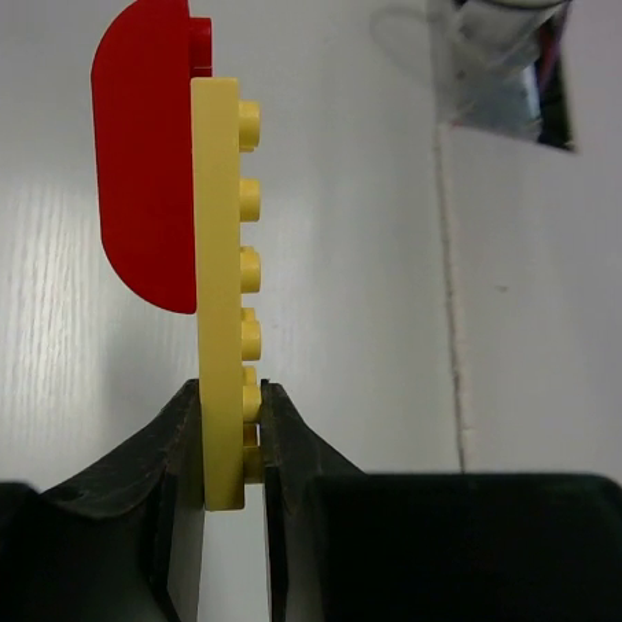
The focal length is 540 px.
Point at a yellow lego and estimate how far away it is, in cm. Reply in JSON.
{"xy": [224, 120], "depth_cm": 10.9}
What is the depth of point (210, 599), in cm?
27.0
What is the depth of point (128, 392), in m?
0.280
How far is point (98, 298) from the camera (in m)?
0.285
